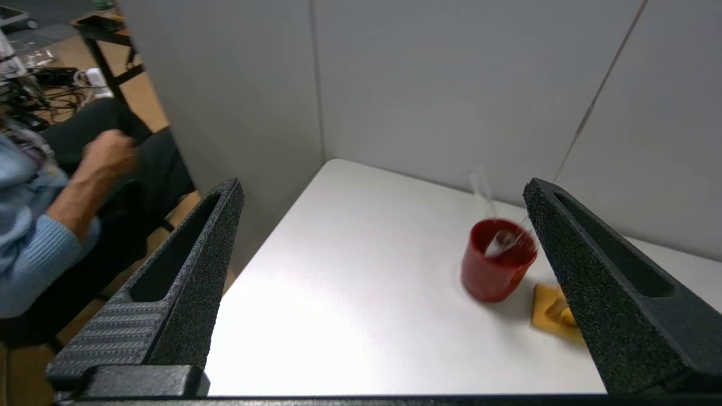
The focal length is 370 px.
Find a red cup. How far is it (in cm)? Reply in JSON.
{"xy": [492, 275], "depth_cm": 44.2}
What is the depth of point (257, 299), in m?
0.51
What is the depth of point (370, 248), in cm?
56.8
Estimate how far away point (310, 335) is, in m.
0.47
